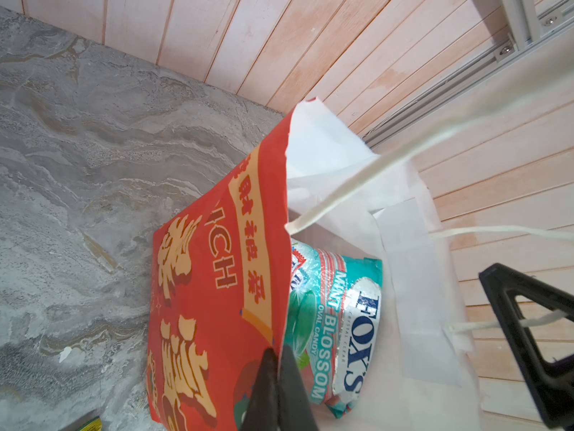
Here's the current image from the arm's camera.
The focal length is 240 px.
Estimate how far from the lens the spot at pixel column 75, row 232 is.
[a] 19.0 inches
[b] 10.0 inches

b

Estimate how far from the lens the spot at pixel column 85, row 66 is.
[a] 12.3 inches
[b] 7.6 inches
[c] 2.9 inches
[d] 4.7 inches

a

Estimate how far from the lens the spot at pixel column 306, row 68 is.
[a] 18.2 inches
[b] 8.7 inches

a

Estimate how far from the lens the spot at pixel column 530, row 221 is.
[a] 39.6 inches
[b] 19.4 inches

b

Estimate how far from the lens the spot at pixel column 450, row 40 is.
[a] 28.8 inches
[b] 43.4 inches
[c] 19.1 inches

c

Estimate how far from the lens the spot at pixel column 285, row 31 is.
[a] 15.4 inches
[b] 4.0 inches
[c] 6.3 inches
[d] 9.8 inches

a

